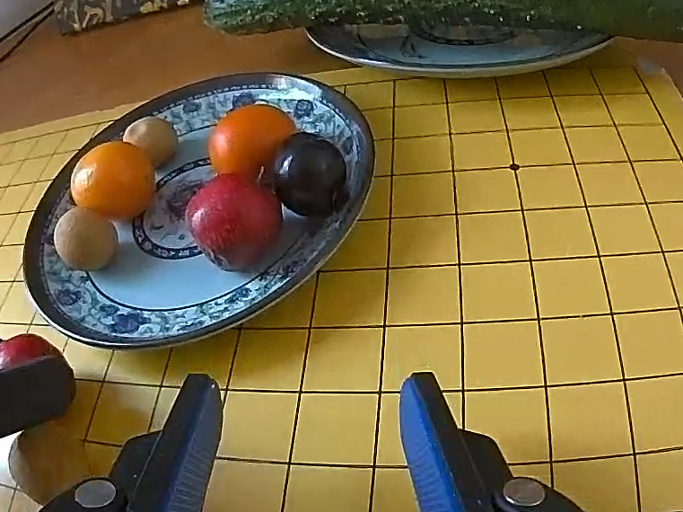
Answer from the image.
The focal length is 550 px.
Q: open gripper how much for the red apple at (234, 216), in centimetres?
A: ~3.0 centimetres
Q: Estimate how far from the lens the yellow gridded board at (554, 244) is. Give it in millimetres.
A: ~174 millimetres
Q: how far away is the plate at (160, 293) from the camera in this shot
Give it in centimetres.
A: ~19.4 centimetres
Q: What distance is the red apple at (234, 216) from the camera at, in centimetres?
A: ~17.2 centimetres
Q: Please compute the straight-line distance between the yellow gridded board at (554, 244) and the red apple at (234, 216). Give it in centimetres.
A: ~10.6 centimetres
